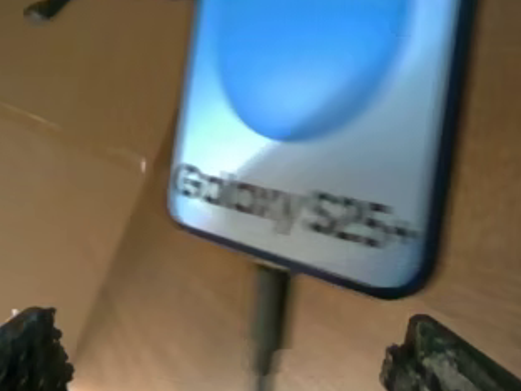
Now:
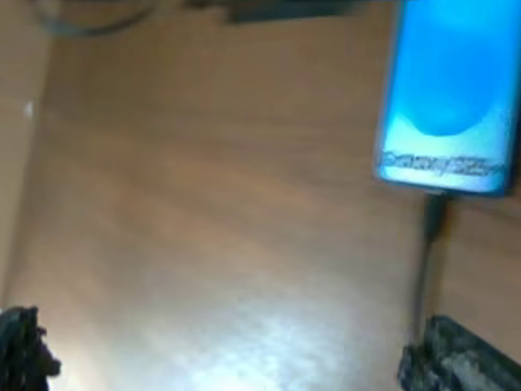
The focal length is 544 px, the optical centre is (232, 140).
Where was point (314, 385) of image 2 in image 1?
out of view
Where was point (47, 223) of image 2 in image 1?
[143, 281]
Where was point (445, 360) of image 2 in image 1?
on the gripper
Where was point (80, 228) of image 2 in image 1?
[178, 295]
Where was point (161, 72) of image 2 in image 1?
hidden
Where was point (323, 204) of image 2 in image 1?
hidden
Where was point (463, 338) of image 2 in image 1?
on the gripper
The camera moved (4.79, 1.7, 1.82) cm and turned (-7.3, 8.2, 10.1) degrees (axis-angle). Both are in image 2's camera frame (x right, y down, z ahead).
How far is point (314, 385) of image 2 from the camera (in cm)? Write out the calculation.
In image 1: out of view, so can't triangulate
Depth: about 32.5 cm
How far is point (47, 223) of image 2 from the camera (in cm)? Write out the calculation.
In image 1: (143, 281)
Lens distortion: small
With the camera's turn undone = (143, 281) rotated by (7.3, -8.2, -10.1) degrees = (85, 233)
Disparity in x = 85 - 47 = 38 px
Pixels from centre = 85 - 232 = -147 px
Depth = (focal length * move right - pixels from centre * move ahead) / disparity = (544 * 4.79 - (-147) * 1.82) / 38 = (2605.76 - (-267.54)) / 38 = 2873.3 / 38 = 75.6 cm
